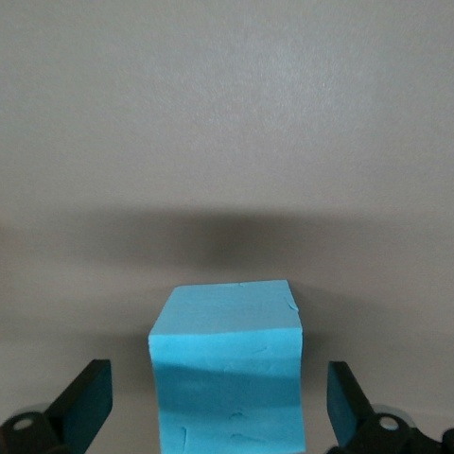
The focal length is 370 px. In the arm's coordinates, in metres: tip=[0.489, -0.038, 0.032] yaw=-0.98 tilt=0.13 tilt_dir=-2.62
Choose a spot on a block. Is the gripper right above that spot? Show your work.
Block: pixel (227, 374)
Going straight down, the gripper lands at: (221, 369)
Error right in the picture ≈ 0.004 m
Error up in the picture ≈ 0.009 m
Picture right, in the arm's axes = (cos(yaw), sin(yaw)) = (cos(-0.98), sin(-0.98)) = (0.557, -0.830)
Picture up, in the arm's axes = (-sin(yaw), cos(yaw)) = (0.830, 0.557)
Move = error right × picture right + error up × picture up = 0.004 × (0.557, -0.830) + 0.009 × (0.830, 0.557) = (0.010, 0.002) m
New position = tip + move = (0.489, -0.038) + (0.010, 0.002) = (0.499, -0.036) m
Distance to move = √(0.010² + 0.002²) = 0.010 m
Lined up (within 0.02 m)? 0.010 < 0.02, so yes
